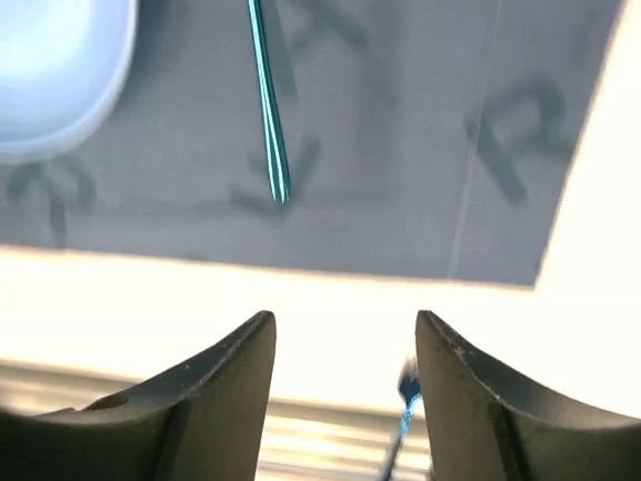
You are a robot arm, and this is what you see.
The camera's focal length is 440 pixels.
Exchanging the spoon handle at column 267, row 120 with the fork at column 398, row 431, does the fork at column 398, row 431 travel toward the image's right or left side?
left
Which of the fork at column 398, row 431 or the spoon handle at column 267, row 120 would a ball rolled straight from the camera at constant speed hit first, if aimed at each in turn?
the spoon handle
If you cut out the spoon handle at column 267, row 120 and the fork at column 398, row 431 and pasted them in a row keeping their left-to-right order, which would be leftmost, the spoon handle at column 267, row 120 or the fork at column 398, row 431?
the spoon handle
